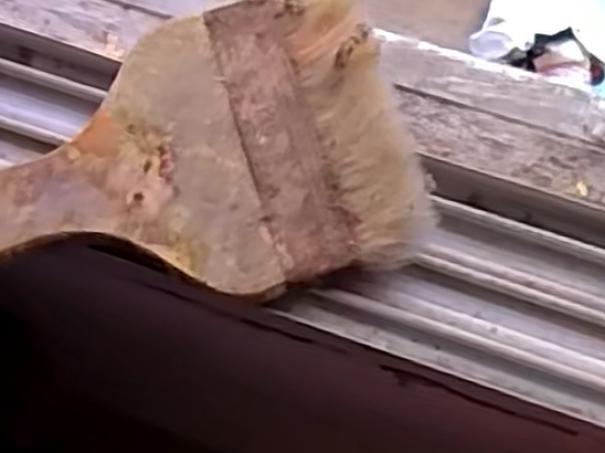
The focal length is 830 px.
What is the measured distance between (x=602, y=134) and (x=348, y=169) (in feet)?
0.37

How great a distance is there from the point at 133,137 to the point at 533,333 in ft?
0.53

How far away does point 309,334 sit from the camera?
31.4 cm

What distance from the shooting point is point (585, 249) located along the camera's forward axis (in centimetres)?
32.1

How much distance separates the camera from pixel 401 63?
34.5cm

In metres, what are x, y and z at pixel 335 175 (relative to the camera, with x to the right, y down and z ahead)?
(0.011, -0.018, 0.298)

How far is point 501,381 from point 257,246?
9.8cm

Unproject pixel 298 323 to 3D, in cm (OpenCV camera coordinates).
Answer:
(-0.2, 3.5, 30.1)

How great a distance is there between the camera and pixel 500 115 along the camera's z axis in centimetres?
34.3

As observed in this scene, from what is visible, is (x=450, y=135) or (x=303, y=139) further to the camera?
(x=450, y=135)

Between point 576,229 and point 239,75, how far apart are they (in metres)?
0.14

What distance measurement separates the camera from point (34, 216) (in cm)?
29.0

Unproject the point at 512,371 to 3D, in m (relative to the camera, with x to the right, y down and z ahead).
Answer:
(0.073, 0.051, 0.304)

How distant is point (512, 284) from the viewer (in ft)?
1.04

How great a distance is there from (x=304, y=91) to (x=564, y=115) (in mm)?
111

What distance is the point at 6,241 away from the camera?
0.942 ft

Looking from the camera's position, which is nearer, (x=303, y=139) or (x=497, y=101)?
(x=303, y=139)

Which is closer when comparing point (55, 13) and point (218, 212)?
point (218, 212)

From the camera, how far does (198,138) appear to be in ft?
0.99

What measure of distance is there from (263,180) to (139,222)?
0.05 metres

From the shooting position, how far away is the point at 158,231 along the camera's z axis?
0.29 m
